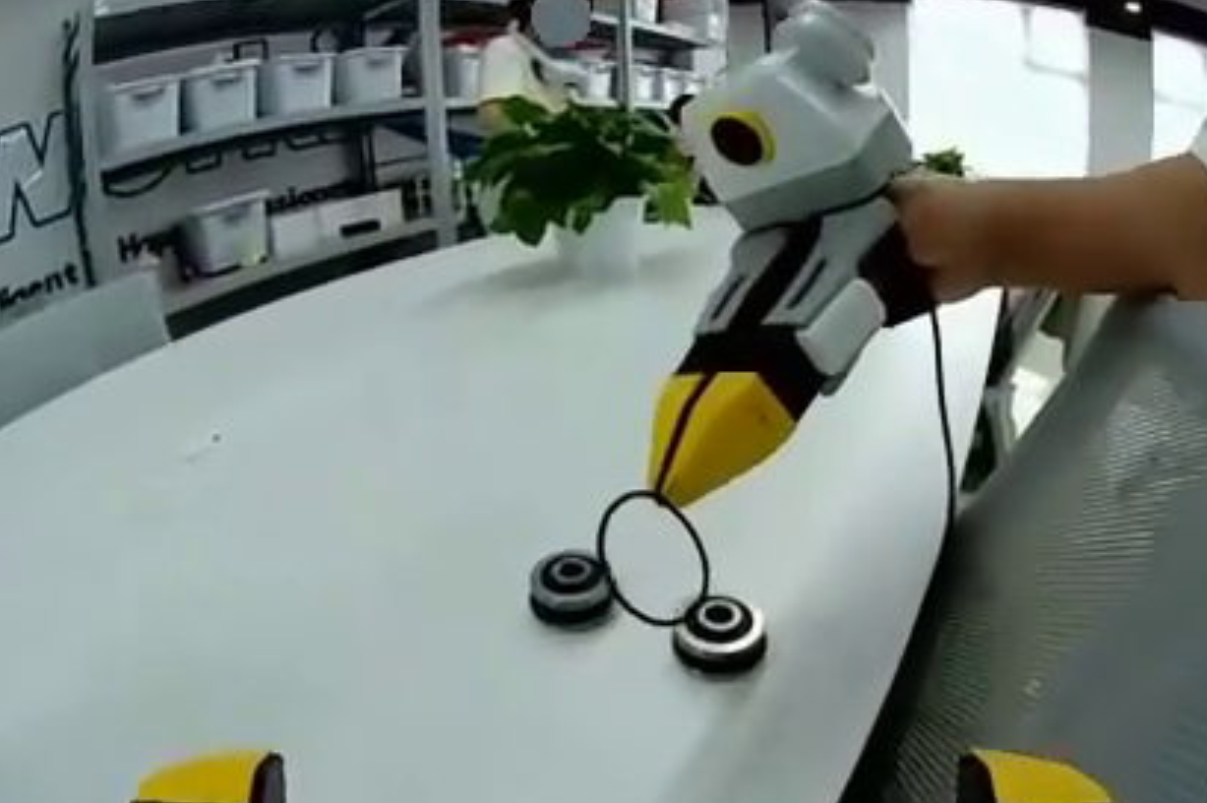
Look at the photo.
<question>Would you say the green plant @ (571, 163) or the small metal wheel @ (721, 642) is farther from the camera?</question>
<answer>The green plant</answer>
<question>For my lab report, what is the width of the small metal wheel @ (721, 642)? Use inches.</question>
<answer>1.6 inches</answer>
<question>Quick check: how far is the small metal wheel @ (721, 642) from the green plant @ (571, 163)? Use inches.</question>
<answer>31.5 inches</answer>
